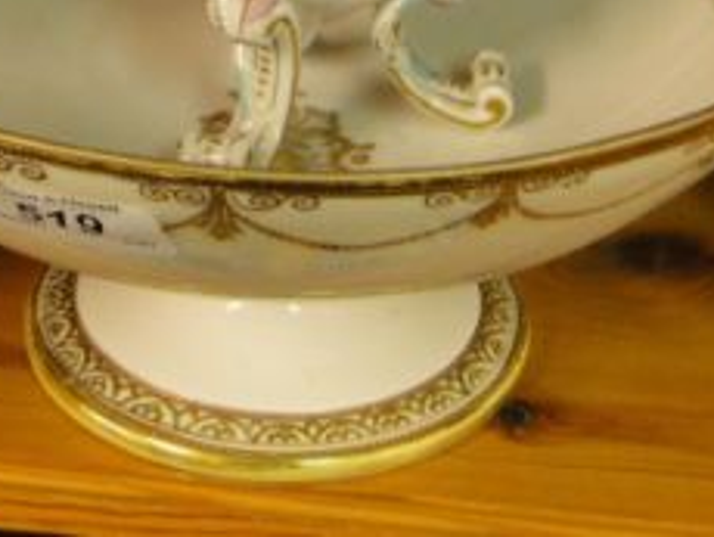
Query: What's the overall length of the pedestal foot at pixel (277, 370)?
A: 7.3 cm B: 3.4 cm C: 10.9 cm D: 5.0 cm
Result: C
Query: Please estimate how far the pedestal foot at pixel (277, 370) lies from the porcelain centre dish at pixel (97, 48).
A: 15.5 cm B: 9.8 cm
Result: B
